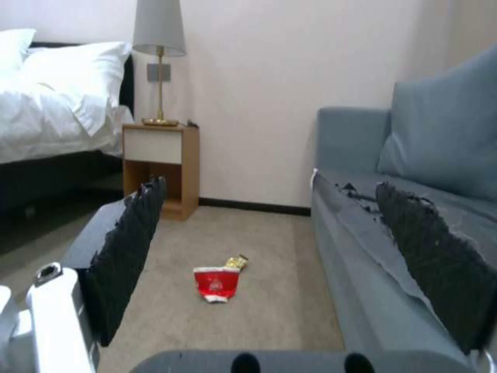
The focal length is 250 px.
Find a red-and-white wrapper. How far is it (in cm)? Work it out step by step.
Position in the image: (216, 283)
Opposite edges: (195, 284), (236, 284)
Size in the image = 236 - 195 = 41 px
Actual size ≈ 15.1 cm
Depth = focal length × actual size / size in the image = 250 × 15.1 / 41 = 92.1 cm
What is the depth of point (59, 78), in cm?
155.2
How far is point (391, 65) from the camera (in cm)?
161.7
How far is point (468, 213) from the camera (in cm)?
77.5
